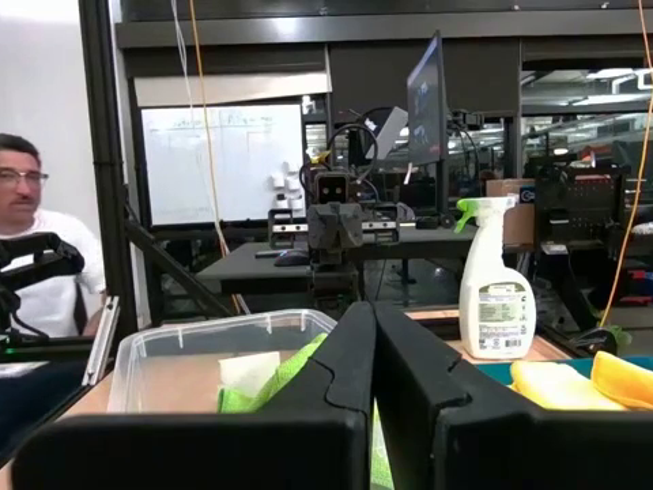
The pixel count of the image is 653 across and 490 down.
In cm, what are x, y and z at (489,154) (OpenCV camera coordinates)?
(125.5, -69.8, 338.8)

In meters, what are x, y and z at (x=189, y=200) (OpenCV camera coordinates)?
(-1.090, -0.354, 3.559)

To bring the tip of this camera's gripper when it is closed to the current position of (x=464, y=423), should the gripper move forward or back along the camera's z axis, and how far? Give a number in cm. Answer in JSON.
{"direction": "back", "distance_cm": 5.6}

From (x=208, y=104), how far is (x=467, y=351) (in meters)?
3.265

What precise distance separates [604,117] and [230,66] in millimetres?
2986

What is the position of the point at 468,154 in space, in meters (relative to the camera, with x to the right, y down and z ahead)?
(1.049, -0.667, 3.242)

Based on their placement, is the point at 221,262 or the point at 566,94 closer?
the point at 221,262

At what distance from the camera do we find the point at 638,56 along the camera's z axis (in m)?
3.312

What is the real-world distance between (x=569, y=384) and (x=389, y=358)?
0.425m

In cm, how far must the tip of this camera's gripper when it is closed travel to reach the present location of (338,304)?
66.1

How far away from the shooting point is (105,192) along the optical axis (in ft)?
2.426

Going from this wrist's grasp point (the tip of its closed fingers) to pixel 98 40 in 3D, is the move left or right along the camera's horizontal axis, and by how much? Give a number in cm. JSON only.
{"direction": "left", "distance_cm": 37.0}

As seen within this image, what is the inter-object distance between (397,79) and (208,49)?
1.483 metres

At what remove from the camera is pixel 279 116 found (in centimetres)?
348.0

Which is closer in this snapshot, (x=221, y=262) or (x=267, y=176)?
(x=221, y=262)

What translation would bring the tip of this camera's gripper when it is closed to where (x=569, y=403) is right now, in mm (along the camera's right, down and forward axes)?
(207, 125, 285)

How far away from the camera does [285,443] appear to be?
35mm

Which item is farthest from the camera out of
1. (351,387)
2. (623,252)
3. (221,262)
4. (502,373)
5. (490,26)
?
(490,26)

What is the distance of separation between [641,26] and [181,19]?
3.471 meters

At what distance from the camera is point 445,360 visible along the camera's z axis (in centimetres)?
7.3

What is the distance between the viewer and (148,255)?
2.534 feet

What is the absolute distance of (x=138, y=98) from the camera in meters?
3.511

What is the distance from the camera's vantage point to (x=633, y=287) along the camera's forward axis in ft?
12.202

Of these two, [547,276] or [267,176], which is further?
[267,176]

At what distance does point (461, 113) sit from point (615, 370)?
10.172 ft

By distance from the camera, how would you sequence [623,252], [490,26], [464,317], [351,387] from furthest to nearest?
[490,26] → [623,252] → [464,317] → [351,387]

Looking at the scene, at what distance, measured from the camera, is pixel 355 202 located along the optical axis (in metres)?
0.637
